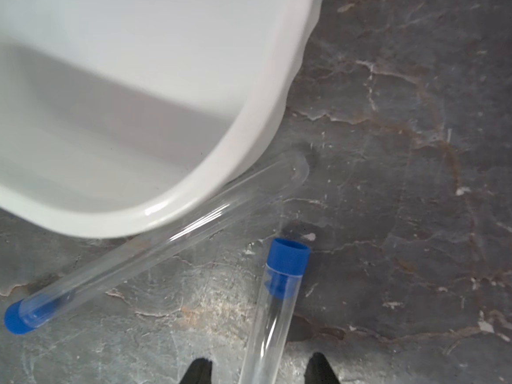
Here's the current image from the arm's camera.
Question: What's the depth to the blue cap seen at (x=289, y=253)?
Answer: About 119 millimeters.

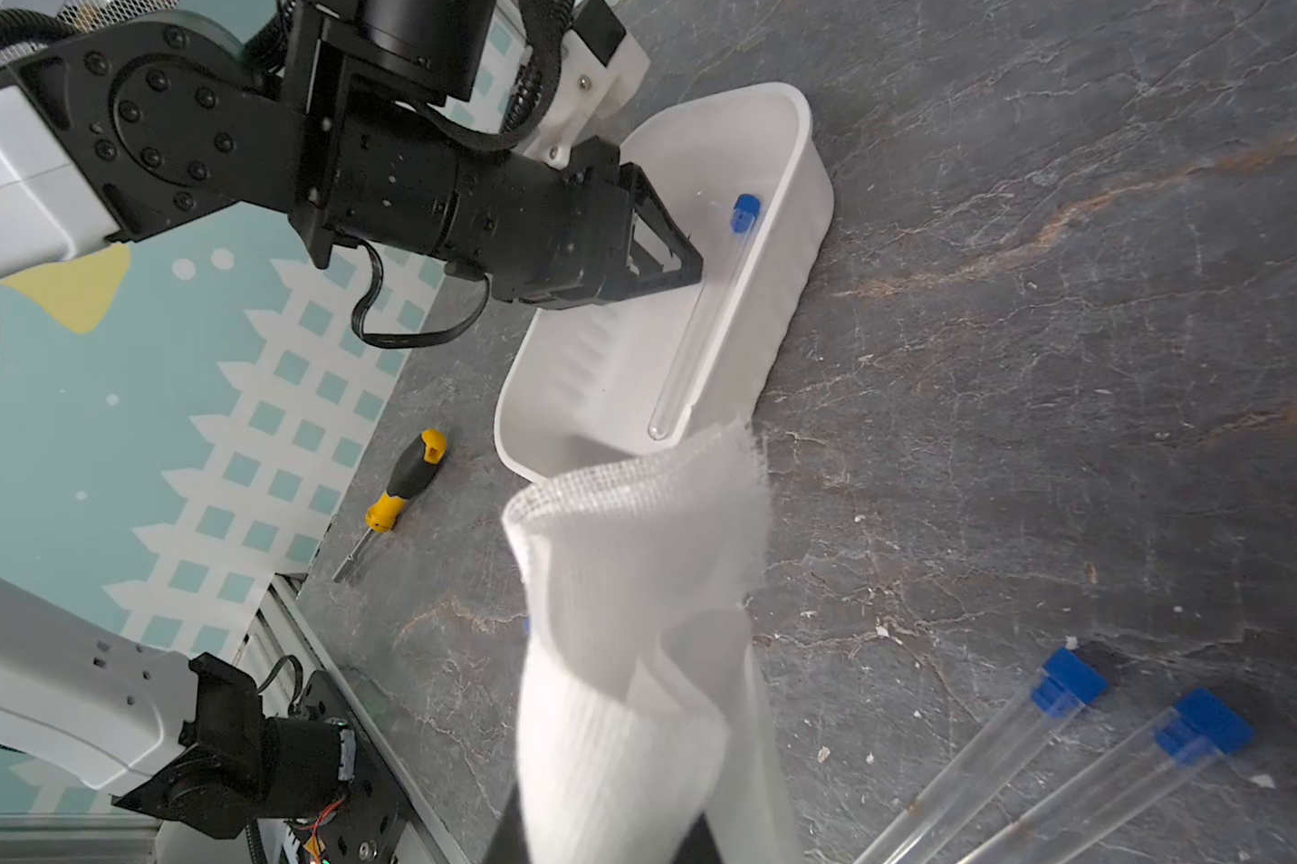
Question: What's the depth to the white cloth?
Answer: About 64 millimeters.

